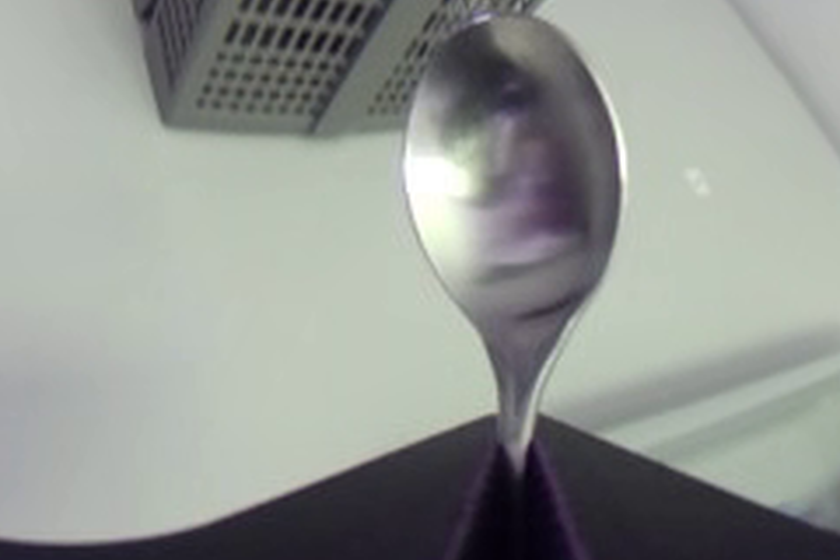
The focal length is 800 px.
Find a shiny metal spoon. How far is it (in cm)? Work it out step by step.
Pixel: (512, 155)
Endpoints: (435, 270), (620, 196)
Span in the image = sqrt((620 - 435)**2 + (270 - 196)**2) = 199 px
True span ~ 2.4 cm
Depth = focal length * true span / span in the image = 800 * 2.4 / 199 = 9.6 cm
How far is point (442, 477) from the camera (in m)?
0.072
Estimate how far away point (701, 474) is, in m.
0.337
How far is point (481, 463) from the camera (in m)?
0.078
